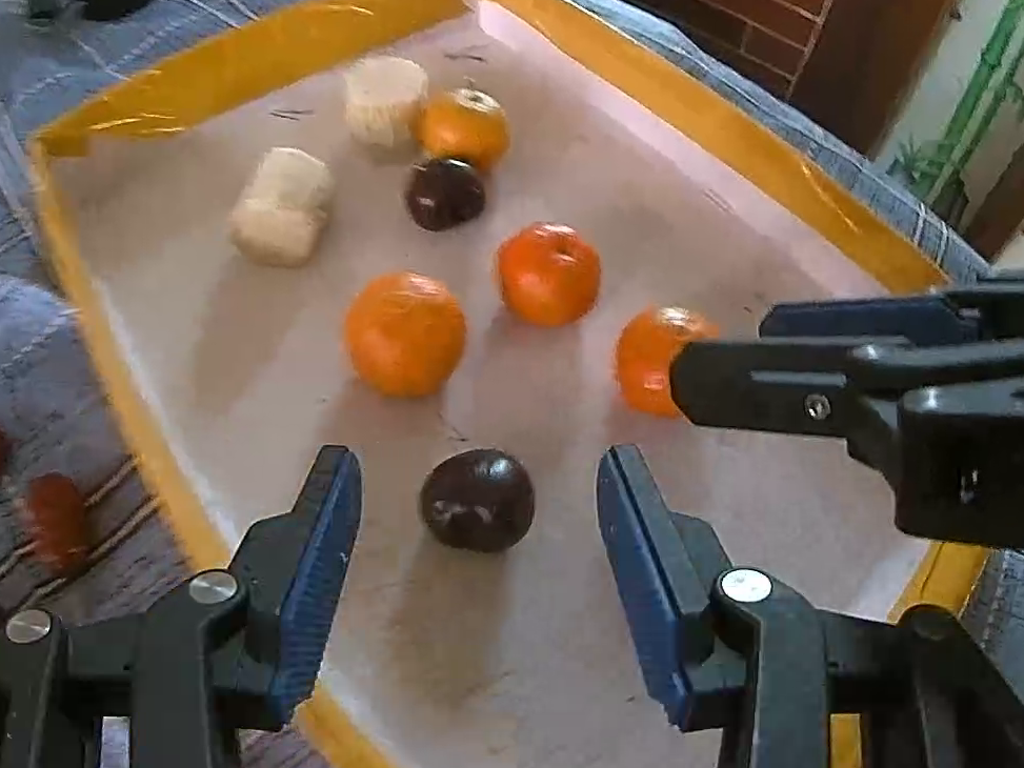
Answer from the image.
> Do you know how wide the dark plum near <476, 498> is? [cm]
3.0 cm.
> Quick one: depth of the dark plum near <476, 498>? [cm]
15.9 cm.
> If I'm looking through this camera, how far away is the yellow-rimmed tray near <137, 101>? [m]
0.228 m.
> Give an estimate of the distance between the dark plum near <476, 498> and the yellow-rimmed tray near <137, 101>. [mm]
202 mm.
